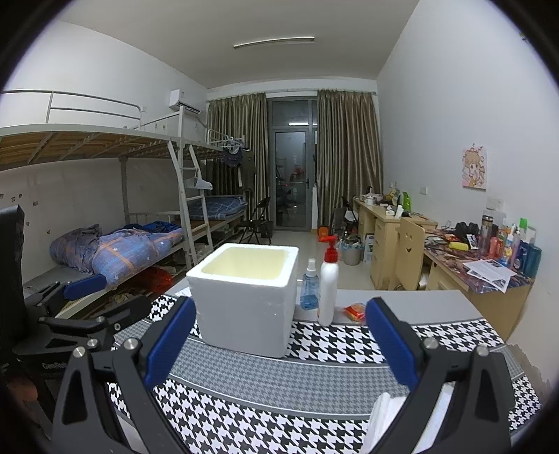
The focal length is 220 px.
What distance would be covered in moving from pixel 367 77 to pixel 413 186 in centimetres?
253.4

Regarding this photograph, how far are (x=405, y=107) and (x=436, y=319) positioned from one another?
281.9 centimetres

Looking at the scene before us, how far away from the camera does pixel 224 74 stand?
9.972ft

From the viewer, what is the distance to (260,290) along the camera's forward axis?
313 millimetres

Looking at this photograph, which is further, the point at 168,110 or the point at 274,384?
the point at 168,110

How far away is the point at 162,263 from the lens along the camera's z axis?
7.381ft

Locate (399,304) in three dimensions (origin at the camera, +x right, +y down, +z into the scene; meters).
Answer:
(0.322, 0.179, 0.494)

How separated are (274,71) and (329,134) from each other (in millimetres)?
1604

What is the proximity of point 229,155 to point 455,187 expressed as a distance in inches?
110.06

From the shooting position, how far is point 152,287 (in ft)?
5.538

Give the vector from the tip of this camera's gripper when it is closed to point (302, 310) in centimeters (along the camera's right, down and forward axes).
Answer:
(5.5, 14.2, 37.8)

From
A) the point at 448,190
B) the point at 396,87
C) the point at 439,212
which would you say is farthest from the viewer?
the point at 396,87

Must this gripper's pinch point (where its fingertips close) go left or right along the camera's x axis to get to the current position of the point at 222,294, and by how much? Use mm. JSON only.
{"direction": "left", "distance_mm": 93}

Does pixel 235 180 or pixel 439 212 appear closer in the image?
pixel 439 212

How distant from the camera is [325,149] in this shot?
11.614 ft

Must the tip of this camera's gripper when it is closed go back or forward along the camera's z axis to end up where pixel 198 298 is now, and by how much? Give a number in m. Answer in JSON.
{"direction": "forward", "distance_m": 0.212}

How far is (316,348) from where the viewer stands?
14.84 inches

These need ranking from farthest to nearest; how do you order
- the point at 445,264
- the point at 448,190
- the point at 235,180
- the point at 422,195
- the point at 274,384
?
the point at 235,180 > the point at 422,195 > the point at 448,190 > the point at 445,264 > the point at 274,384

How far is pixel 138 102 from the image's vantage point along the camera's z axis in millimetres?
2018

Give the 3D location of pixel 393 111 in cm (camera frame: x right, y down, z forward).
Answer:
(171.5, -191.0, 248.2)

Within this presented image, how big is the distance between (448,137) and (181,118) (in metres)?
2.510

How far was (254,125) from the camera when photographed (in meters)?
3.627

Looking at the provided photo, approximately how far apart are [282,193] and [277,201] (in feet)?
0.643

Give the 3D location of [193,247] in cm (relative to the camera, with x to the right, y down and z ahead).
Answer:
(-80.5, 8.6, 188.7)

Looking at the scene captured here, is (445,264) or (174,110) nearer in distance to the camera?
(445,264)

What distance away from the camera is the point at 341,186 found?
3.651 meters

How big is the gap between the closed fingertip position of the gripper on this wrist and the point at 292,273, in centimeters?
23.8
